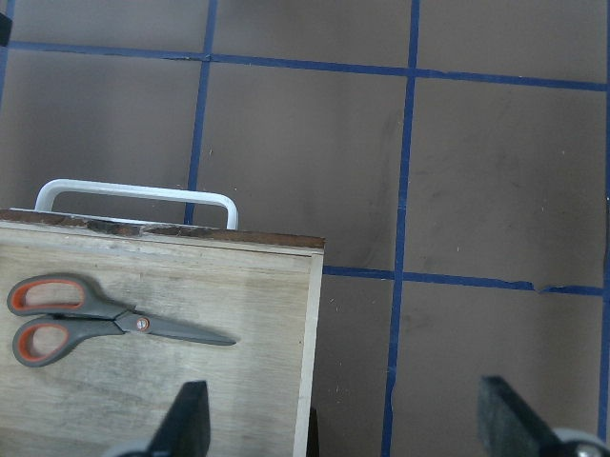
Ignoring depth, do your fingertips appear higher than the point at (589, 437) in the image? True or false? True.
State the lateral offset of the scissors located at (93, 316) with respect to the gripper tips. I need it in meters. 0.196 m to the left.
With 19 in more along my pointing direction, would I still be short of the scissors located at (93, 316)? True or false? false
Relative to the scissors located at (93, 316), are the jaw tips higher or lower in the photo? Lower.
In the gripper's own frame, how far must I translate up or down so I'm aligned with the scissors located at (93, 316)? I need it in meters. 0.039 m down.
